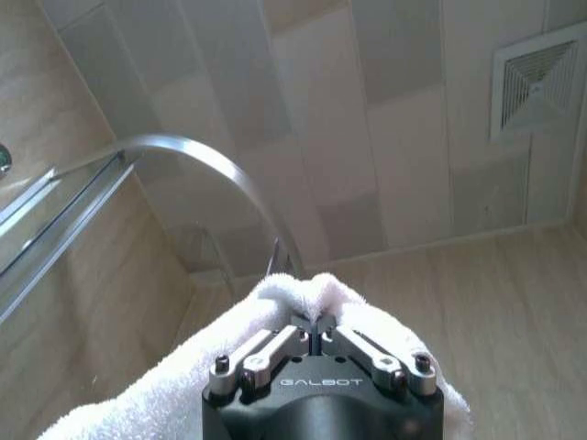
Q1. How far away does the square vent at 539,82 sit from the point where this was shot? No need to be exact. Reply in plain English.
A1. Its depth is about 0.94 metres.

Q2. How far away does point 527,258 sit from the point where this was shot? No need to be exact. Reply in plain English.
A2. Its depth is about 1.10 metres.

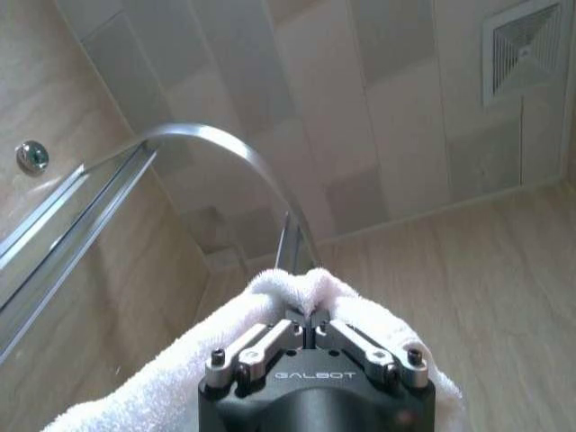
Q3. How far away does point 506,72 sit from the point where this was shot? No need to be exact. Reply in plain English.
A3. Its depth is about 1.02 metres.

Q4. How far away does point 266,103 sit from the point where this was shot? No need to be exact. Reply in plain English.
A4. Its depth is about 1.17 metres.

